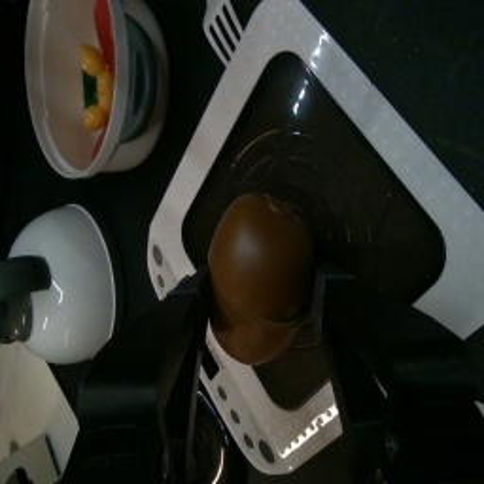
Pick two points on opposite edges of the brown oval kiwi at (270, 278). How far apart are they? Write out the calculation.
Actual size ≈ 4.2 cm
Opposite edges: (210, 278), (311, 278)
Size in pixels = 311 - 210 = 101 px
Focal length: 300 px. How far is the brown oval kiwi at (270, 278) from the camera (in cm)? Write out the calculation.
Depth = focal length · actual size / size in pixels = 300 · 4.2 / 101 = 12.5 cm
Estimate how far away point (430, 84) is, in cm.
14.2
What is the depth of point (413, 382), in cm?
7.1
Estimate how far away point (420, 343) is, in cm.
7.5
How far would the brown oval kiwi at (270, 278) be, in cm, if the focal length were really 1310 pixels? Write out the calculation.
Depth = focal length · actual size / size in pixels = 1310 · 4.2 / 101 = 54.5 cm
